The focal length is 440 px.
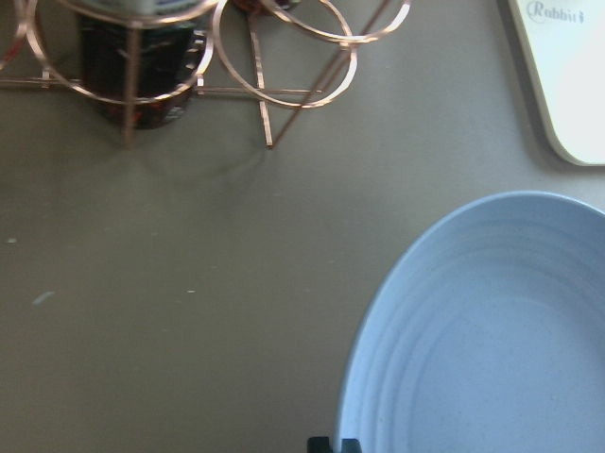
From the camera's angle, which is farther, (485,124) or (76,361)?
(485,124)

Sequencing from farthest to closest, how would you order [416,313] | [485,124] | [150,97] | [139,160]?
[485,124]
[139,160]
[150,97]
[416,313]

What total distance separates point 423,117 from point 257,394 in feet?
0.81

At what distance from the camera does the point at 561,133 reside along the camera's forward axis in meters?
0.41

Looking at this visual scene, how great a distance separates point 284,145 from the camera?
305 mm

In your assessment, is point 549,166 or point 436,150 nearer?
point 436,150

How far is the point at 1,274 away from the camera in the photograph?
8.88 inches

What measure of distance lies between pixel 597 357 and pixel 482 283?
2.77 inches

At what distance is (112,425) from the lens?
0.22 metres

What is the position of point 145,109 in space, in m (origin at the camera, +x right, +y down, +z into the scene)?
(-0.086, -0.066, 0.241)

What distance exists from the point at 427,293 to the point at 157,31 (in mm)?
157

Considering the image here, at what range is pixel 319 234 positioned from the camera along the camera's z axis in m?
0.30

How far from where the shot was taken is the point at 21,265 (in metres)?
0.23

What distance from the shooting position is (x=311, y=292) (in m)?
0.28

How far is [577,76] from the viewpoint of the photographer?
0.45m

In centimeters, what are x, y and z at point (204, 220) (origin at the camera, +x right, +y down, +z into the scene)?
(-6.1, -0.5, 27.2)

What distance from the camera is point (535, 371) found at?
20.1 centimetres

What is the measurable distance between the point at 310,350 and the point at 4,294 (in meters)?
0.17

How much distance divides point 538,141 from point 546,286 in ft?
0.78

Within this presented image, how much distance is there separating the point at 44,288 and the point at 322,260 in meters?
0.16

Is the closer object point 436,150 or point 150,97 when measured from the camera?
point 150,97

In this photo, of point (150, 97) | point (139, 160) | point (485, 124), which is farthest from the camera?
point (485, 124)

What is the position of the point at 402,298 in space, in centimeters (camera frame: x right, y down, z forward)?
(4.2, 2.9, 18.5)
